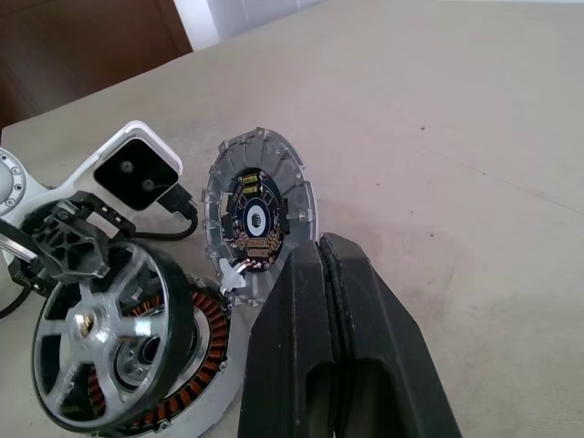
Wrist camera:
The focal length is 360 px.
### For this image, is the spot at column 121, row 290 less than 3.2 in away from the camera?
No

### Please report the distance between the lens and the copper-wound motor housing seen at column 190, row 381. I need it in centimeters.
~16.9 cm

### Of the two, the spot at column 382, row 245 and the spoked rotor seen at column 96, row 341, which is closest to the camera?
The spoked rotor seen at column 96, row 341

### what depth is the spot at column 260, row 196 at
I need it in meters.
~0.160 m

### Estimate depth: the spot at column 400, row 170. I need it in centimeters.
~30.1 cm

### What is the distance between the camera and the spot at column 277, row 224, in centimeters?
~15.1 cm

